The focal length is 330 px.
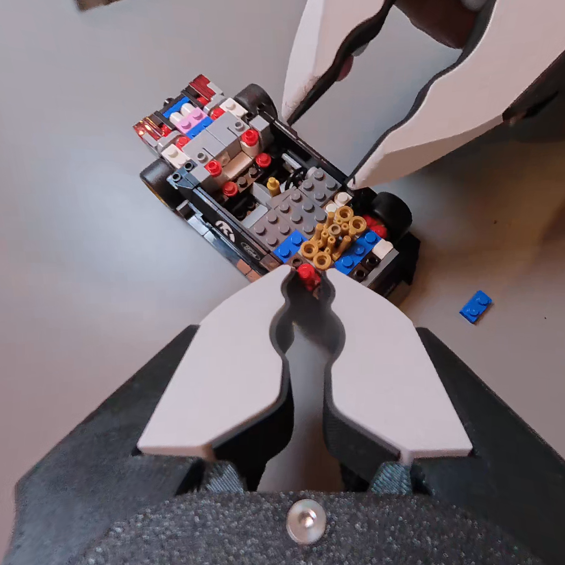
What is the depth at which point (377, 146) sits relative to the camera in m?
0.12

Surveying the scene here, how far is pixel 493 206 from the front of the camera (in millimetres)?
176

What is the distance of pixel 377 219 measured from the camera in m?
0.15

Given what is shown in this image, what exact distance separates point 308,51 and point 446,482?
5.06 inches

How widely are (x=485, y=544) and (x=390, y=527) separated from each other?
0.01 m

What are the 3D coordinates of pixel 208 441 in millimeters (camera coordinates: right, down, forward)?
(-14, 31, 64)

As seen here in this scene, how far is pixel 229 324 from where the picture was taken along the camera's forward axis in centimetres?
9.6

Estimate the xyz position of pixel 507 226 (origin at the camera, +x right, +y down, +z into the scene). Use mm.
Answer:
(126, -31, 172)

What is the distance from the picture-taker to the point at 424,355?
8.1 centimetres

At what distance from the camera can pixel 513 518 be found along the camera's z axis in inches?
1.90

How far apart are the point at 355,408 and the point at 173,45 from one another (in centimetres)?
25.4

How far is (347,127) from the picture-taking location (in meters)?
0.20

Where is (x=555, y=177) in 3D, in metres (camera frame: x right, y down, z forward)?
(0.159, -0.061, 0.178)

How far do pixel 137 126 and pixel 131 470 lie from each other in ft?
0.57

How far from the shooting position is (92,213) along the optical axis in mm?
195

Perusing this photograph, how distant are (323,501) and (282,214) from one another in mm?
127

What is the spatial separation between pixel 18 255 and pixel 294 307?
151 millimetres

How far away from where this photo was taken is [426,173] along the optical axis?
0.18 meters
